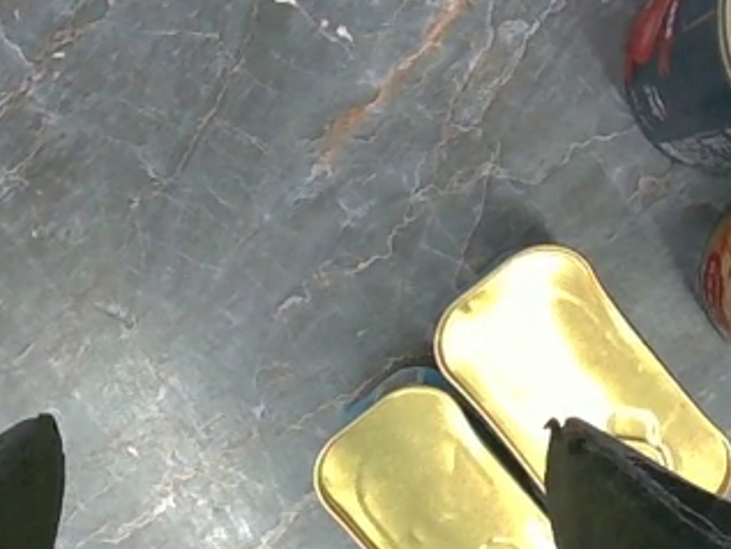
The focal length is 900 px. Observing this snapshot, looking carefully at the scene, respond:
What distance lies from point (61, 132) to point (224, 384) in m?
0.112

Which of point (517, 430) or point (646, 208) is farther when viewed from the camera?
point (646, 208)

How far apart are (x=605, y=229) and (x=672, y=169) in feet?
0.098

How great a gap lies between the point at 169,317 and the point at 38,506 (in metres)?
0.208

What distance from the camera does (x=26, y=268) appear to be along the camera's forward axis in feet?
1.118

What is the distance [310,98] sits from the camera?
0.328 metres

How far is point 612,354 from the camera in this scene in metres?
0.277

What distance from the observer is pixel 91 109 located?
1.094ft

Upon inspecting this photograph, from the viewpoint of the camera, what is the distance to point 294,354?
33.6 centimetres

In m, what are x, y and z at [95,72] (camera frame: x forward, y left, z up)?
(0.332, 0.099, 0.074)

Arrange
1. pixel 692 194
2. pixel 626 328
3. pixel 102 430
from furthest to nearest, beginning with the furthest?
pixel 102 430 → pixel 692 194 → pixel 626 328

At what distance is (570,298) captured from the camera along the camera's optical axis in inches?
10.87

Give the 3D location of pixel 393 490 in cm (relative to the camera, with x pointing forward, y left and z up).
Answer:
(28.8, -0.9, -7.0)

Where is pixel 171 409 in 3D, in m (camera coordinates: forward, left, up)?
(0.342, 0.075, -0.052)

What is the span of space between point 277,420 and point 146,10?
15.8cm

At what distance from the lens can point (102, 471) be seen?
0.346 metres

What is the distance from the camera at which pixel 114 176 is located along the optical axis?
33.5cm

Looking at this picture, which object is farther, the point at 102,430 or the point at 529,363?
the point at 102,430

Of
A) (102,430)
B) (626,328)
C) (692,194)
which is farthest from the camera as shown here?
(102,430)

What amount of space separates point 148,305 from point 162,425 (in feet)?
0.154

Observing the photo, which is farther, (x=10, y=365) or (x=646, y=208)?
(x=10, y=365)

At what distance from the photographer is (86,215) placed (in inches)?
13.28

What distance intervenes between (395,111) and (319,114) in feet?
0.089
